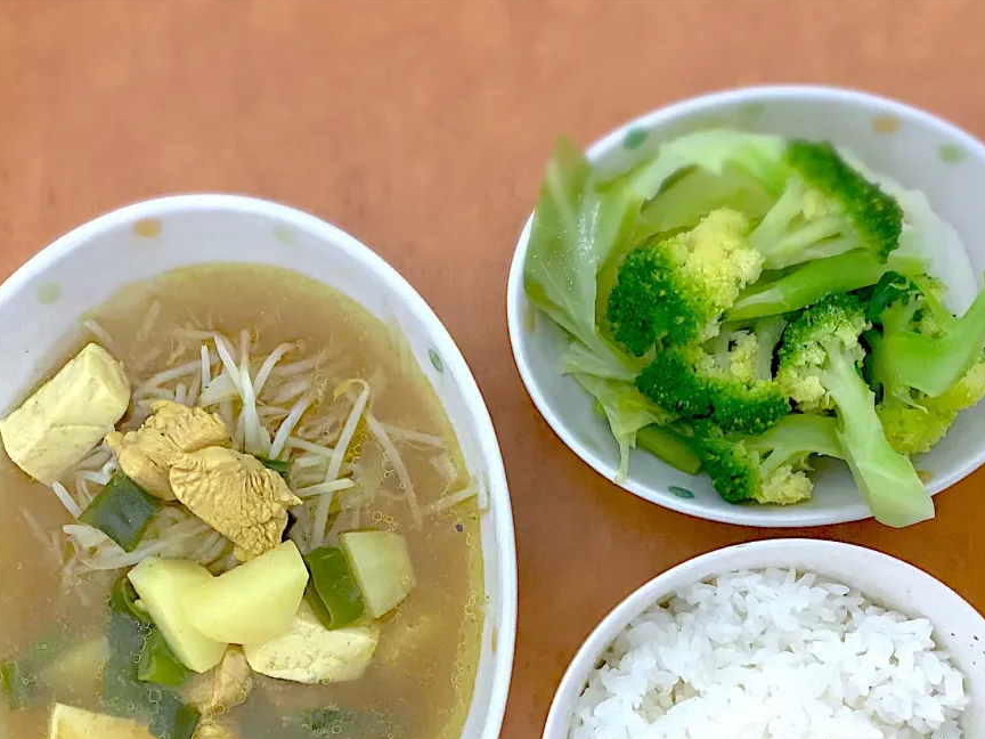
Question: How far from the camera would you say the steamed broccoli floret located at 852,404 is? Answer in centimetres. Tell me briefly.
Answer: It's roughly 33.1 centimetres from the lens.

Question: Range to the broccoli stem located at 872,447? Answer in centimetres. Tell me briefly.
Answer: The camera is 32.8 centimetres from the broccoli stem located at 872,447.

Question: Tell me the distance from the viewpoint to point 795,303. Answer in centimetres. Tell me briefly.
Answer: The camera is 33.2 centimetres from point 795,303.

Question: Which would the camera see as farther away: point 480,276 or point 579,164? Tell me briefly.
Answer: Looks like point 480,276.

